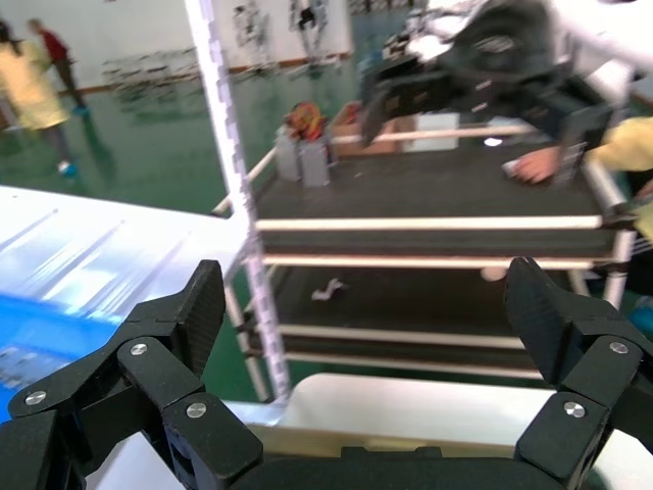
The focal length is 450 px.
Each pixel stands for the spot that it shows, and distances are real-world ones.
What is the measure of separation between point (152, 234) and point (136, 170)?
3734 millimetres

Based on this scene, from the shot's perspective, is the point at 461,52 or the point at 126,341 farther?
the point at 461,52

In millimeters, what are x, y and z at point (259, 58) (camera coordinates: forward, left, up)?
(5971, 890, 2489)

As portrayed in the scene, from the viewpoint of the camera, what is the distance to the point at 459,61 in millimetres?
286

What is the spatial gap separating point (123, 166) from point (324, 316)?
3346mm

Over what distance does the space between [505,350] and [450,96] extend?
1263 mm

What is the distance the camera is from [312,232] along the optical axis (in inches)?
47.69

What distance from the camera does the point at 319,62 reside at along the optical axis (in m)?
5.971

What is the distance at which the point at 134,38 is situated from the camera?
578.1 cm

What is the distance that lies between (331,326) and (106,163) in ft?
11.747

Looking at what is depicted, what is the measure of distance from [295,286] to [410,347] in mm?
492

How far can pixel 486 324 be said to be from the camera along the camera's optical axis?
4.704ft

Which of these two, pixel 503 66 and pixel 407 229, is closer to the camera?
pixel 503 66

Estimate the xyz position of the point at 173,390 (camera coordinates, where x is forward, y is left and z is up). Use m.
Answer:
(0.092, 0.031, -0.030)

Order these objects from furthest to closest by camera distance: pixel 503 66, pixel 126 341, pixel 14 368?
pixel 14 368
pixel 503 66
pixel 126 341

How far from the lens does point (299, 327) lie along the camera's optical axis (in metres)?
1.467

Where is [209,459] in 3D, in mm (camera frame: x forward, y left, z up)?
(74, 20, -36)

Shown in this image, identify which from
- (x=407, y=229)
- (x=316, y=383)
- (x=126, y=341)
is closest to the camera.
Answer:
(x=126, y=341)

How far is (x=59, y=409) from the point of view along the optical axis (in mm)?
91

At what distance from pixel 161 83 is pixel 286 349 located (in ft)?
18.298

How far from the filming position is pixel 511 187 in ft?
4.341

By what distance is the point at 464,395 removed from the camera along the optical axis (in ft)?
2.381

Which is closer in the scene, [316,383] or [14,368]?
[14,368]
